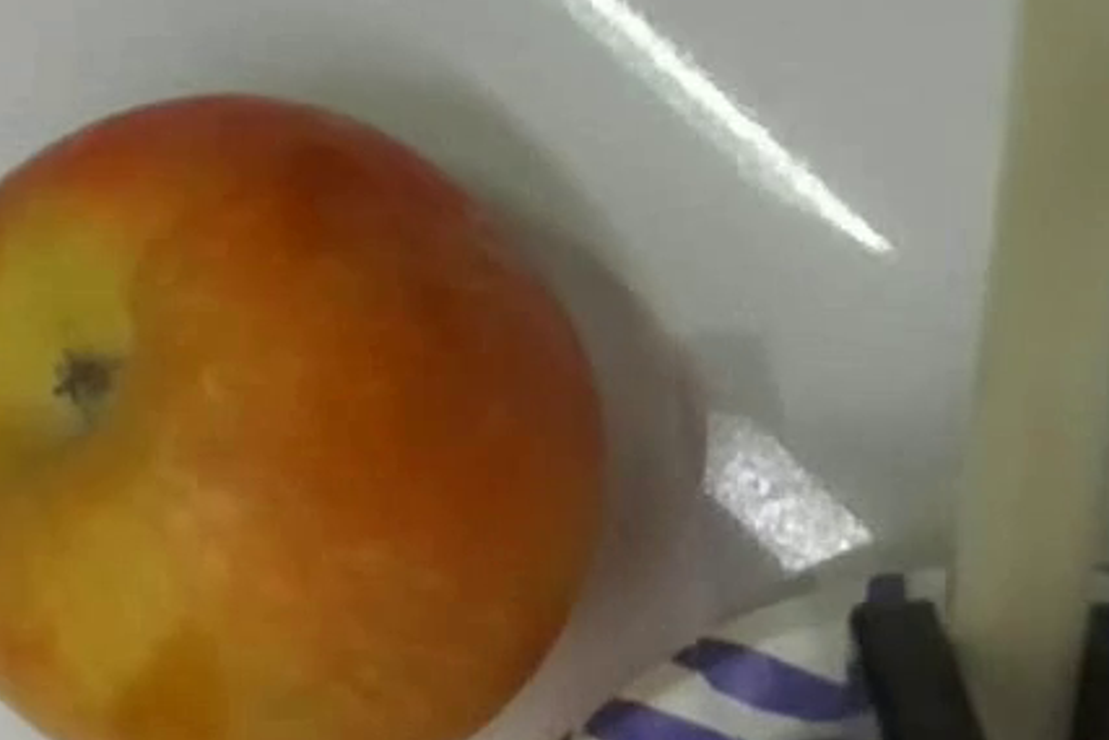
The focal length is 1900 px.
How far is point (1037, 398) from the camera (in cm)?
15.9
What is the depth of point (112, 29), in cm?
24.3
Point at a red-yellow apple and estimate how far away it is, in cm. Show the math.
Pixel: (255, 450)
Opposite edges: (1, 694), (482, 213)
Apparent span = √((482 - 1)² + (694 - 213)²) = 680 px
Real span ≈ 6.9 cm
Depth = focal length · real span / apparent span = 1900 · 6.9 / 680 = 19.3 cm
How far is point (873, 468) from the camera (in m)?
0.227
